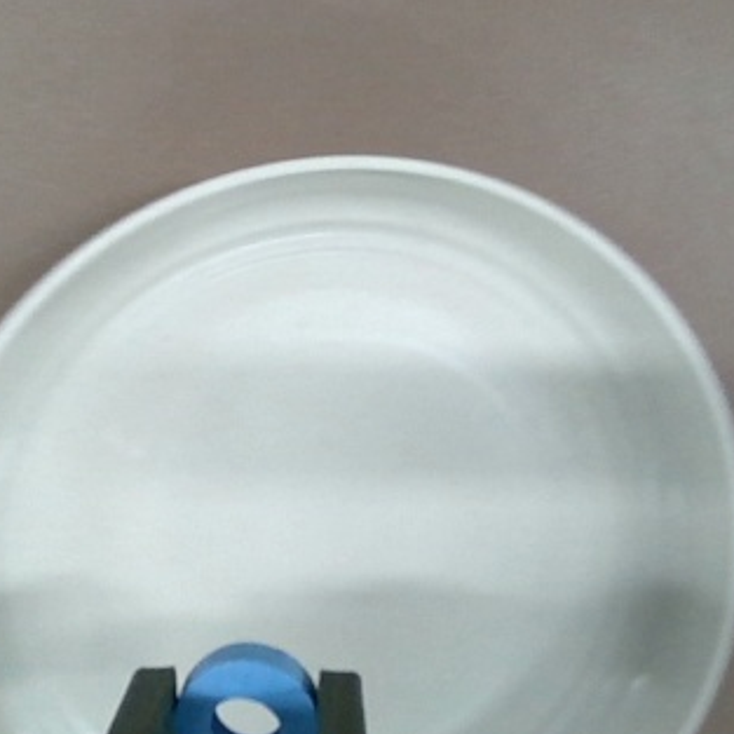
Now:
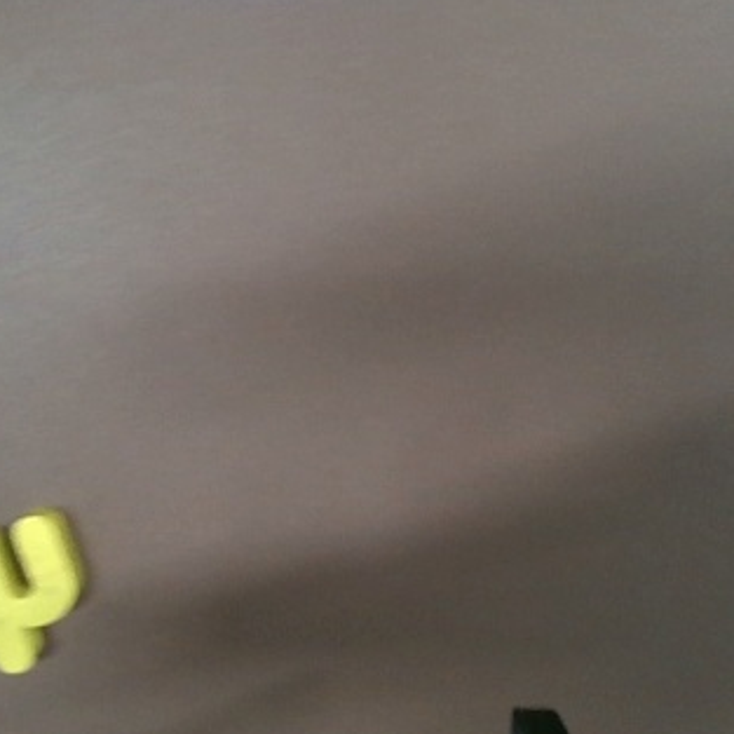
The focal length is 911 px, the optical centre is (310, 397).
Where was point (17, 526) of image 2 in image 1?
out of view
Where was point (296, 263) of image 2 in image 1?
out of view
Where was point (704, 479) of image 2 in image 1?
out of view
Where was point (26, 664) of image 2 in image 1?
out of view
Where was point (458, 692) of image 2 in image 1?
out of view
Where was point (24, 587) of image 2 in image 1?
out of view
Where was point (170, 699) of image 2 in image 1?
out of view
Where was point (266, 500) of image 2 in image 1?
out of view
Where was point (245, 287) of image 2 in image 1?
out of view
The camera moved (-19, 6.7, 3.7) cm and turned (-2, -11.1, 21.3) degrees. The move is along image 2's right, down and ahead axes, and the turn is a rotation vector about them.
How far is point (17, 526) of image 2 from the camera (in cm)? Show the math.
In image 1: out of view, so can't triangulate
Depth by eye ≈ 19.6 cm
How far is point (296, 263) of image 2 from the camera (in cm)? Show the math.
In image 1: out of view, so can't triangulate
Depth by eye ≈ 19.5 cm
